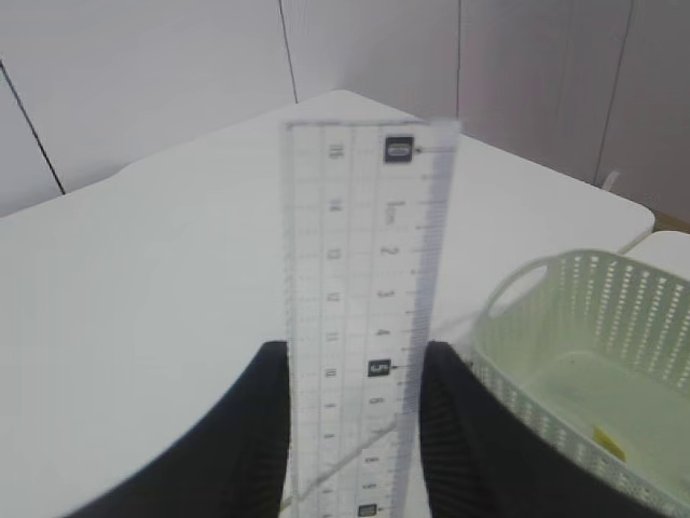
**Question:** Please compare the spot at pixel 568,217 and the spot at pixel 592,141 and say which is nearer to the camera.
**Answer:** The spot at pixel 568,217.

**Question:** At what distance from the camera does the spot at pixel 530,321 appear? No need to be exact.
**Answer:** About 40 cm.

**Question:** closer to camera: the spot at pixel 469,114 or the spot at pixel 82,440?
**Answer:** The spot at pixel 82,440.

